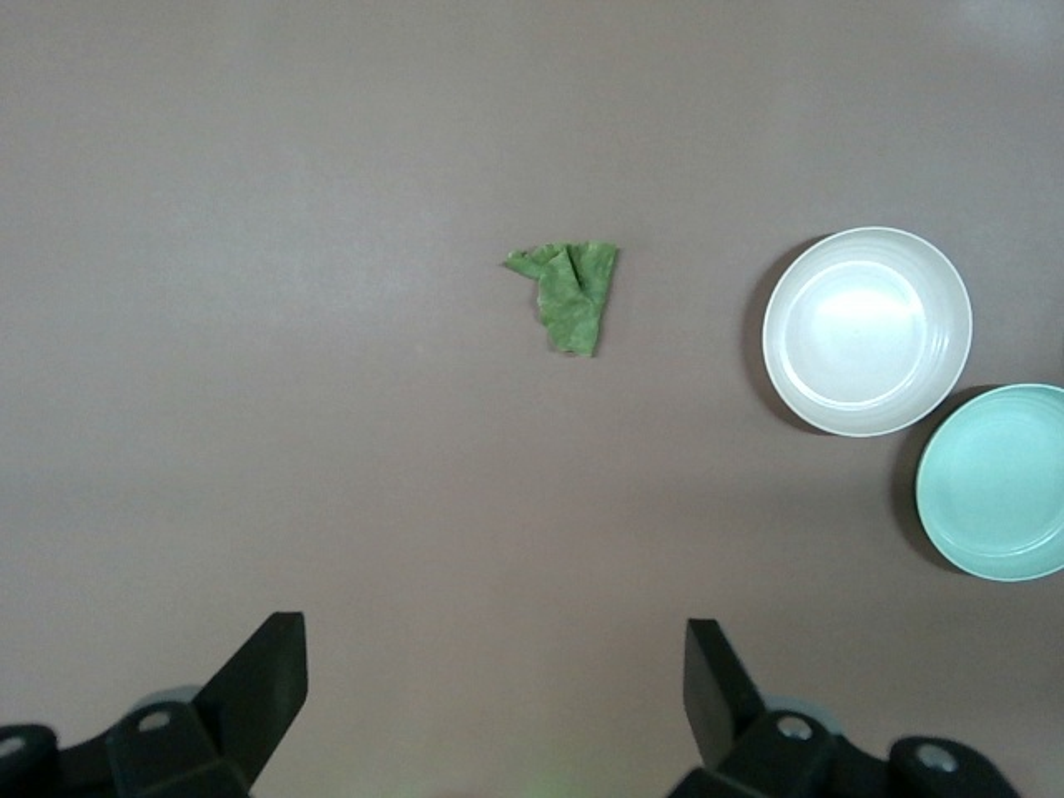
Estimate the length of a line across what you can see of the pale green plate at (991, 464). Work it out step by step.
Physical span ≈ 18.8 cm
Edges: (990, 391), (990, 577)
Span in pixels = 577 − 391 = 186 px
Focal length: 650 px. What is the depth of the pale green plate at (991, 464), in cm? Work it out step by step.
Distance = focal length × physical span / span in pixels = 650 × 18.8 / 186 = 65.7 cm
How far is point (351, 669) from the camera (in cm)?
68.4
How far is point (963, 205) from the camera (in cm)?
61.4
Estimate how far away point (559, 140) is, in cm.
61.3
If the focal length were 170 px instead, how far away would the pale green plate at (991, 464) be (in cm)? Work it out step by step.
Distance = focal length × physical span / span in pixels = 170 × 18.8 / 186 = 17.2 cm
